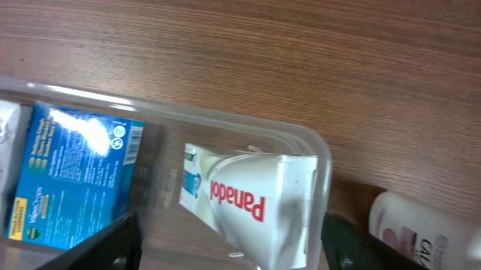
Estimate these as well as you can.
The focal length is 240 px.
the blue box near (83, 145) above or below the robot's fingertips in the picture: above
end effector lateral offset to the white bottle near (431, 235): right 109 millimetres
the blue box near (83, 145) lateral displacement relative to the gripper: left 120 millimetres
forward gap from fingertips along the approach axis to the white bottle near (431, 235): 29 millimetres
